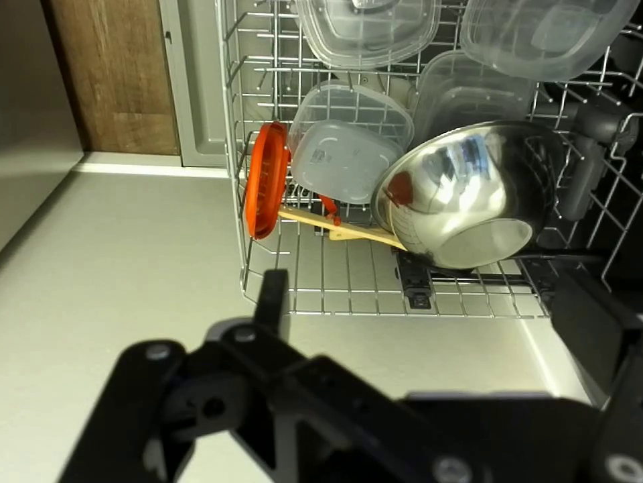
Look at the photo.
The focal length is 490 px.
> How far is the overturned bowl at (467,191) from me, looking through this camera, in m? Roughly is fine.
0.64m
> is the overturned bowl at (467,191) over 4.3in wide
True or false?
true
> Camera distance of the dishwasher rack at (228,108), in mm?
556mm
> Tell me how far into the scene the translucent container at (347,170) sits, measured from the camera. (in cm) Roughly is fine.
68cm
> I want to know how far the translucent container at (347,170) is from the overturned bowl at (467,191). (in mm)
163mm
